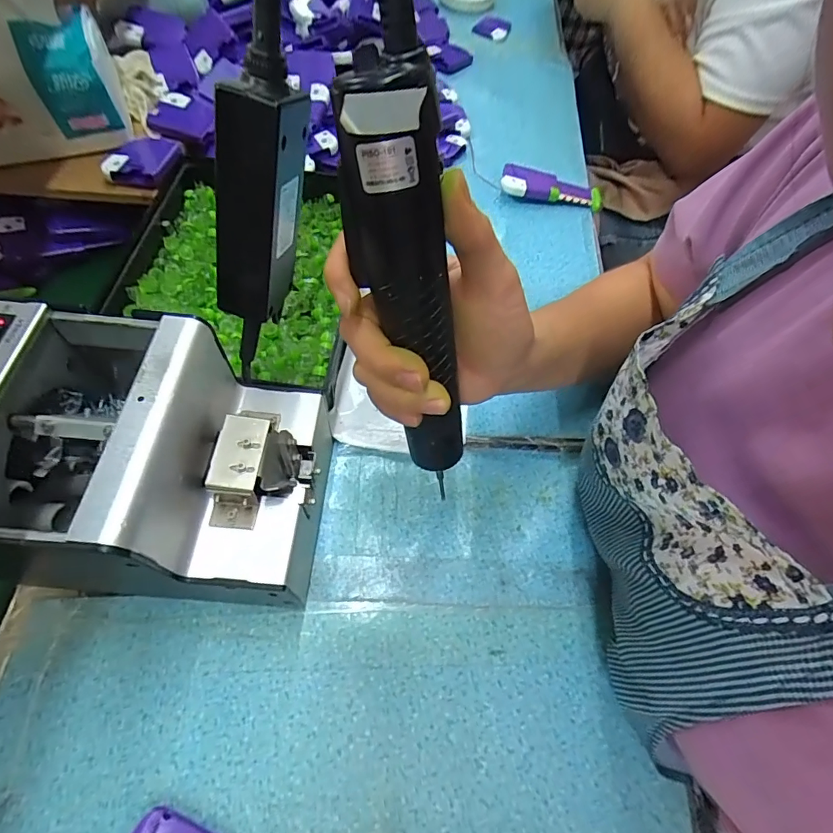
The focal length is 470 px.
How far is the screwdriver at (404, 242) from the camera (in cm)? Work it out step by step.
Opposite edges: (378, 51), (413, 461)
Physical size across the line of sight: about 19.5 cm
Size in the image = sqrt((413 - 378)^2 + (461 - 51)^2) = 411 px
Depth = focal length * physical size / size in the image = 470 * 19.5 / 411 = 22.3 cm
